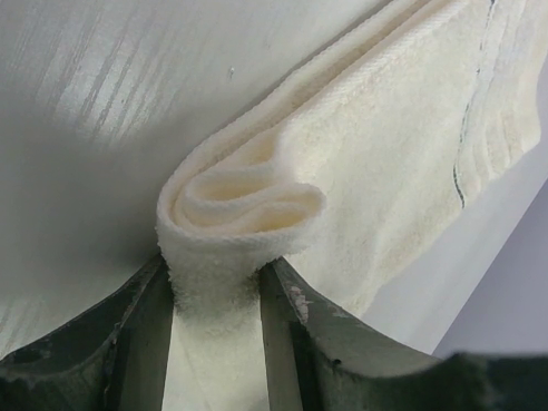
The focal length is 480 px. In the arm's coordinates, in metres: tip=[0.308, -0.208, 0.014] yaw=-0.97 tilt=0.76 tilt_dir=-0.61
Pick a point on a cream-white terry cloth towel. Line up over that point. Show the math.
Cream-white terry cloth towel: at (408, 133)
Spot straight below the gripper: (212, 259)
Offset right in the picture ≈ 0.120 m
Offset up in the picture ≈ -0.001 m
Picture right, in the arm's axes = (cos(yaw), sin(yaw)) = (cos(-0.97), sin(-0.97)) = (0.565, -0.825)
Picture up, in the arm's axes = (-sin(yaw), cos(yaw)) = (0.825, 0.565)
Move = offset right * picture right + offset up * picture up = 0.120 * (0.565, -0.825) + (-0.001) * (0.825, 0.565) = (0.067, -0.100) m
New position = tip + move = (0.308, -0.208) + (0.067, -0.100) = (0.375, -0.308) m
Length of the move = sqrt(0.067^2 + (-0.100)^2) = 0.120 m
Already lined up (within 0.02 m)? 0.120 >= 0.02, so no
